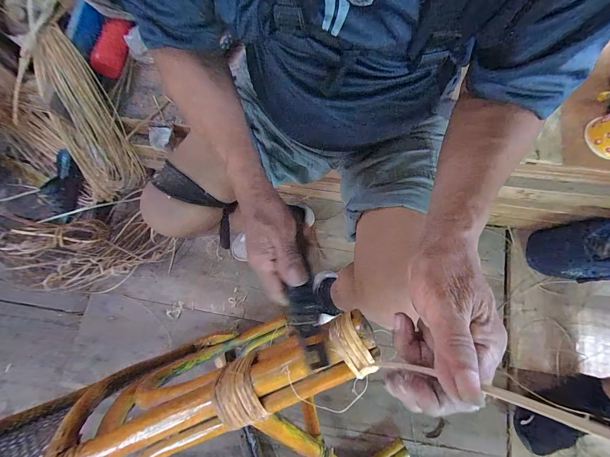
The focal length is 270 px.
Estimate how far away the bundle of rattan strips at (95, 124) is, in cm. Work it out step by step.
Edge pixels: (43, 30), (128, 191)
Real size ≈ 42.2 cm
Size in pixels = √((128 - 43)² + (191 - 30)²) = 182 px
Depth = focal length · real size / size in pixels = 270 · 42.2 / 182 = 62.6 cm
